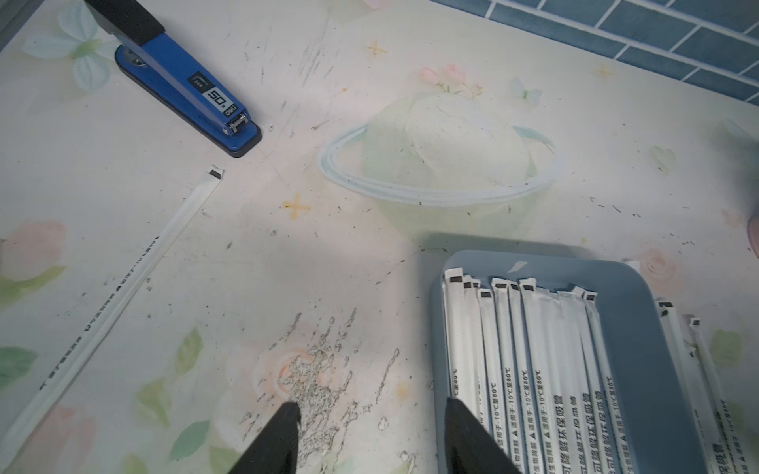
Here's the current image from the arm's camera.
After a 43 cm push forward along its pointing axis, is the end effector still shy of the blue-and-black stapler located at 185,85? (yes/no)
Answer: No
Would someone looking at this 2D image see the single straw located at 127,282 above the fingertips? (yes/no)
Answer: Yes
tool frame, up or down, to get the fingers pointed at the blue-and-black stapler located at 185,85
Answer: up
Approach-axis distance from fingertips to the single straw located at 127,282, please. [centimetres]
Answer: 10.7
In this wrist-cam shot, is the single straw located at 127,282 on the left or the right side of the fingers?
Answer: left
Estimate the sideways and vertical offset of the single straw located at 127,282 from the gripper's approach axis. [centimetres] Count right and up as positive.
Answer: [-18.3, -2.0]
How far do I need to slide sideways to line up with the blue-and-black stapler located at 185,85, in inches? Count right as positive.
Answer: -5.8
